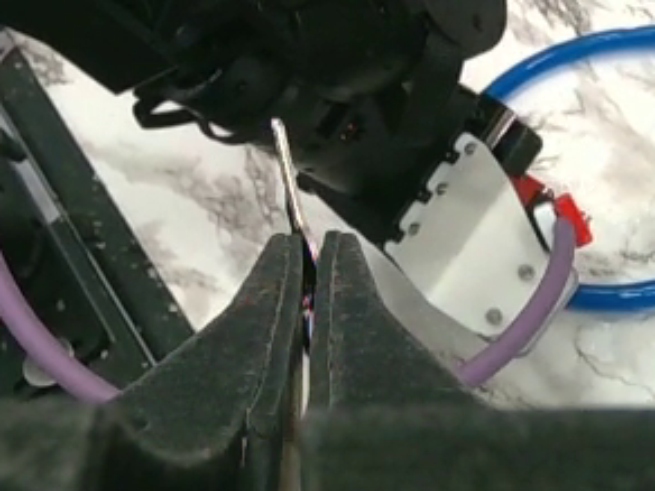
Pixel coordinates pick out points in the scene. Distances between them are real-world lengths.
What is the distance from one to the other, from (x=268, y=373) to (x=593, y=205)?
16.00 inches

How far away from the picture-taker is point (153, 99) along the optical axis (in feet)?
1.010

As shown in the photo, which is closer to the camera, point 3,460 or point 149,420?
point 3,460

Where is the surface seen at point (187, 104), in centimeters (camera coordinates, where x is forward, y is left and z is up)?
(30.2, 4.8, 4.9)

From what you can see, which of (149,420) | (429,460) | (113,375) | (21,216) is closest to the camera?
(429,460)

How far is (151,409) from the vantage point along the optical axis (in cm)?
8.1

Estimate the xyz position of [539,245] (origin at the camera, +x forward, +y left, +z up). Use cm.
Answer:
(31.9, -7.7, 0.0)

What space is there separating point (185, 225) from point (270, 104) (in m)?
0.250

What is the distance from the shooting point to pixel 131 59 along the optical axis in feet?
0.928

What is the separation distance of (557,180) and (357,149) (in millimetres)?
188

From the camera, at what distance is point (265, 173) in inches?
21.38

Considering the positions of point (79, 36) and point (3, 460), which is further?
point (79, 36)

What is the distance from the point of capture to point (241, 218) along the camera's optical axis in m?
0.531

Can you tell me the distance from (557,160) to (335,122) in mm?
212

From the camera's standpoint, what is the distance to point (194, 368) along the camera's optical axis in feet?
0.302

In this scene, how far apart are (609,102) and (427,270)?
0.225 meters

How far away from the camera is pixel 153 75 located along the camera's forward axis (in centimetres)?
28.9

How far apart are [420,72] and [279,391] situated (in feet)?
0.685

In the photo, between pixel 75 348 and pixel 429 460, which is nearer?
pixel 429 460

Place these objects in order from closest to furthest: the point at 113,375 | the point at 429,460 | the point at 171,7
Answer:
1. the point at 429,460
2. the point at 171,7
3. the point at 113,375

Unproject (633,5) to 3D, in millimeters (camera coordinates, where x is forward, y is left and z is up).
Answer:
(529, -191, 149)

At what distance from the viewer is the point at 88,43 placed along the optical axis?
11.05 inches

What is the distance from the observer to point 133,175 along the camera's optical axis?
576 mm
